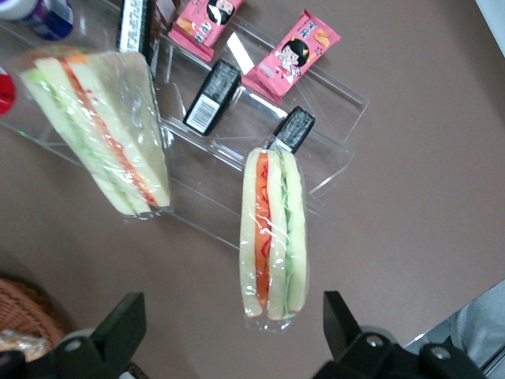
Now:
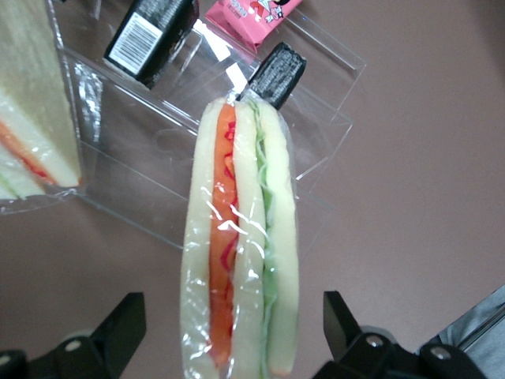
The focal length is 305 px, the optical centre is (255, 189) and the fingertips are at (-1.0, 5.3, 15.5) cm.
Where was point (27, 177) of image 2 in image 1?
[143, 202]
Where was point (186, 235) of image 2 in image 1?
[241, 237]
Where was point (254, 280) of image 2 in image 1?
[280, 262]
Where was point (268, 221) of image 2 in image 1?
[288, 228]
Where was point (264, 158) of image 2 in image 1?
[286, 189]
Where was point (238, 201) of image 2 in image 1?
[271, 217]
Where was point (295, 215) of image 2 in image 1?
[305, 225]
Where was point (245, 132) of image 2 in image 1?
[274, 172]
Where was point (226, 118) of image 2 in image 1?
[262, 162]
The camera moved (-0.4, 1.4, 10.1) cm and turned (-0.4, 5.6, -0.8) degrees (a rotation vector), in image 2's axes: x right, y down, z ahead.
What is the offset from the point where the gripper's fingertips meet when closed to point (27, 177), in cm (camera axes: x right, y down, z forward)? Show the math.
Match in image 1: (143, 202)
Lens distortion: small
With the camera's turn undone = (143, 202) rotated by (0.4, -5.6, 0.8) degrees = (108, 199)
Disparity in x = 108 - 27 = 81 px
Pixels from centre = 108 - 255 = -147 px
Depth = (focal length · move right - pixels from centre · move ahead) / disparity = (305 · (-0.4) - (-147) · 10.1) / 81 = (-122 - (-1484.7)) / 81 = 1362.7 / 81 = 16.8 cm
Right of the camera ≈ -12.8 cm
Down from the camera ≈ -0.7 cm
Offset = (right, down, depth) - fingertips = (-12.8, -0.7, 16.8) - (-1.0, 5.3, 15.5) = (-11.8, -6.0, 1.3) cm
Between the fingers? no
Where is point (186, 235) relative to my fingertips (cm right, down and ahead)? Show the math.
Match in image 1: (241, 237)
Lens distortion: small
With the camera's turn undone = (241, 237) rotated by (0.4, -5.6, 0.8) degrees = (210, 235)
Disparity in x = 210 - 186 = 24 px
Pixels from centre = 210 - 255 = -45 px
Depth = (focal length · move right - pixels from centre · move ahead) / disparity = (305 · (-0.4) - (-45) · 10.1) / 24 = (-122 - (-454.5)) / 24 = 332.5 / 24 = 13.9 cm
Right of the camera = (x - centre x) · depth / focal length = (186 - 255) · 13.9 / 305 = -3.1 cm
Down from the camera = (y - centre y) · depth / focal length = (235 - 189) · 13.9 / 305 = 2.1 cm
Offset = (right, down, depth) - fingertips = (-3.1, 2.1, 13.9) - (-1.0, 5.3, 15.5) = (-2.1, -3.2, -1.6) cm
Between the fingers? no
